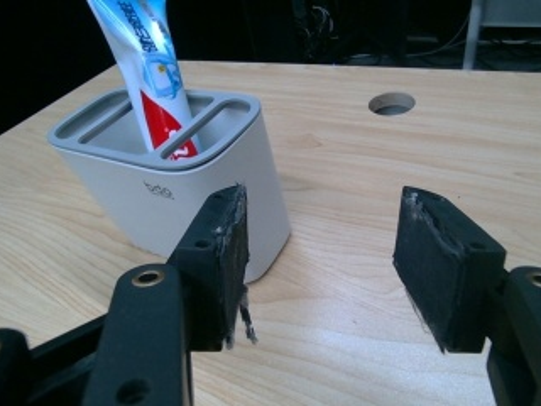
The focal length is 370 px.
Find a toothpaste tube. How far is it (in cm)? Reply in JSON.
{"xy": [131, 19], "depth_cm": 23.3}
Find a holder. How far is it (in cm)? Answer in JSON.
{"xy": [151, 190], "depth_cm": 21.4}
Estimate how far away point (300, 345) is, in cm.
22.6
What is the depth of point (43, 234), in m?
0.359
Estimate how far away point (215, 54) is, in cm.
166.9
